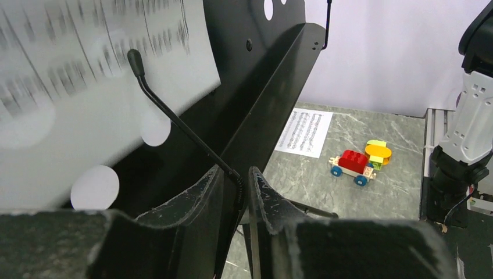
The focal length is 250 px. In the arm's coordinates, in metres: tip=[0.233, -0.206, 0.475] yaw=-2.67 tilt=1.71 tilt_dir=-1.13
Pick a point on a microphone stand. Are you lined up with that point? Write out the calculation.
Microphone stand: at (174, 116)
Going straight down, the gripper lands at: (239, 181)
Offset right in the image ≈ -0.025 m
Offset up in the image ≈ 0.010 m
Image right, in the arm's axes = (cos(yaw), sin(yaw)) = (cos(-2.67), sin(-2.67)) = (-0.891, -0.454)
Image up, in the arm's axes = (-sin(yaw), cos(yaw)) = (0.454, -0.891)
Move = offset right * image right + offset up * image up = -0.025 * (-0.891, -0.454) + 0.010 * (0.454, -0.891) = (0.027, 0.002) m
New position = tip + move = (0.233, -0.206) + (0.027, 0.002) = (0.260, -0.204) m
Length of the move = sqrt(0.027^2 + 0.002^2) = 0.027 m
Lined up (within 0.02 m)? 0.027 >= 0.02, so no
